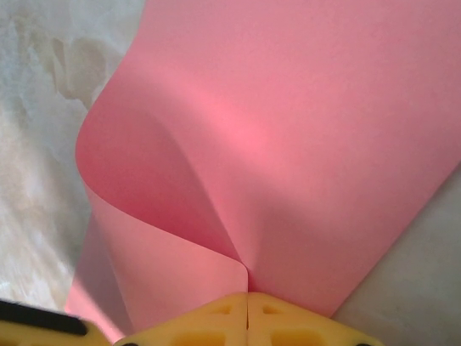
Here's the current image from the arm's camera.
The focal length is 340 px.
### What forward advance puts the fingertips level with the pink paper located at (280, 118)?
I'd say 7 mm.

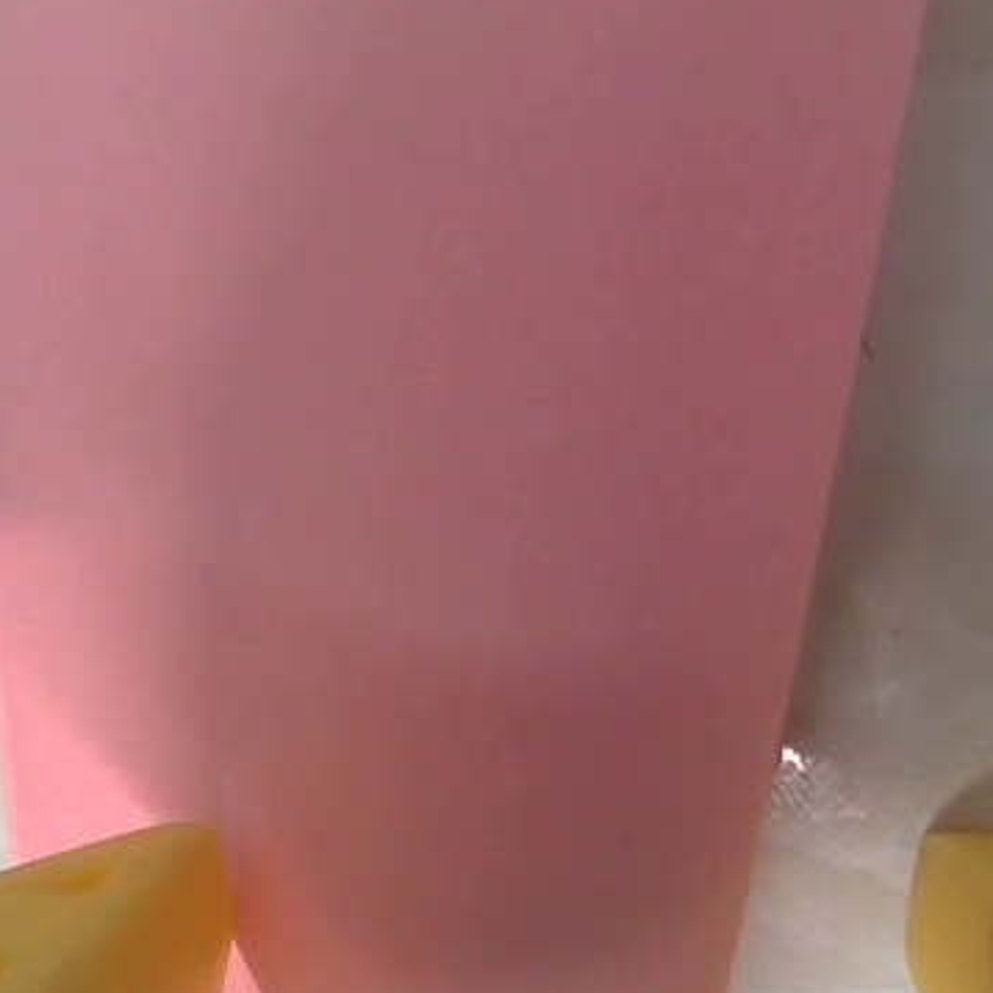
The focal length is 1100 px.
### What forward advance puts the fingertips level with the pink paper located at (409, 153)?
I'd say 11 mm.

